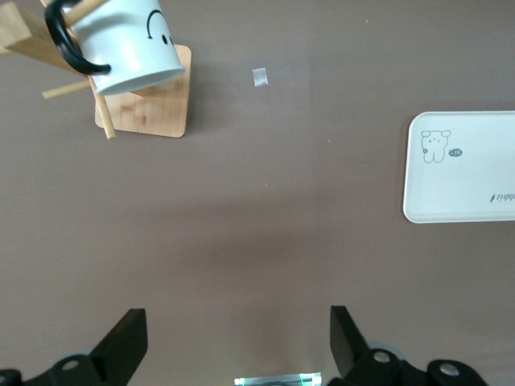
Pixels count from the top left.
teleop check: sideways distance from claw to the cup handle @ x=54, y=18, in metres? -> 0.145 metres left or so.
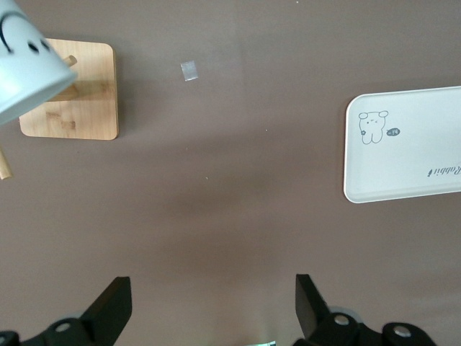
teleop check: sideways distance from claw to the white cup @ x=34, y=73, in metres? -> 0.146 metres left or so.
